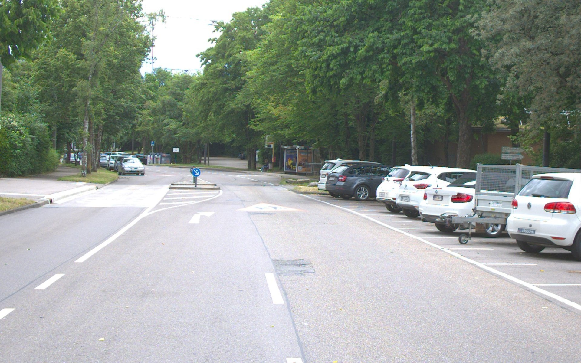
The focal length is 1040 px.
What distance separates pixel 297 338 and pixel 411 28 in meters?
29.9

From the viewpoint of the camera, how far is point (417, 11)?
37.3m

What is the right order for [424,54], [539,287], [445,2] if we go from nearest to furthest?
[539,287] < [424,54] < [445,2]

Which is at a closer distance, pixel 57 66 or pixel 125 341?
pixel 125 341

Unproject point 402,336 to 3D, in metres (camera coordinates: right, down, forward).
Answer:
(1.01, 1.39, 9.17)

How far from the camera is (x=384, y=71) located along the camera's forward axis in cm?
3698

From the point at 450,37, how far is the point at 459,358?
28.5 metres

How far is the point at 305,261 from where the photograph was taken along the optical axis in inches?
619

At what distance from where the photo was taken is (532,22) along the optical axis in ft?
87.2

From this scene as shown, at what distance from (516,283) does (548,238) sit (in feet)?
12.9

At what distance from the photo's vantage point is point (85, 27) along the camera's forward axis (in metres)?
59.4

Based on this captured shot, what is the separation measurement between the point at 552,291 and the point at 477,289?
0.90m

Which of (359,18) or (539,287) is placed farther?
(359,18)

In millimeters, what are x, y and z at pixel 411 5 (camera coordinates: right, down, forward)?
(4508, -6263, 37875)

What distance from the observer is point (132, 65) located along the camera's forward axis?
62096mm

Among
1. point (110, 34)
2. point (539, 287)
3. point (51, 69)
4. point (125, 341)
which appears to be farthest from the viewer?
point (51, 69)

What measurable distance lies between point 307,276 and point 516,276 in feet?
9.92

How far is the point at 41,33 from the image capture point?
2930cm

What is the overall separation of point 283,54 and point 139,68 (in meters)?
8.68

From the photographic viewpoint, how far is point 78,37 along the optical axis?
5993 centimetres

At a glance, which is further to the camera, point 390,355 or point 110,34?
point 110,34

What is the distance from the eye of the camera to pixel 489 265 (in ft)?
52.4

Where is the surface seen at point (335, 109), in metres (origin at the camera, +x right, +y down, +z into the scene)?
(2.68, -3.85, 59.25)
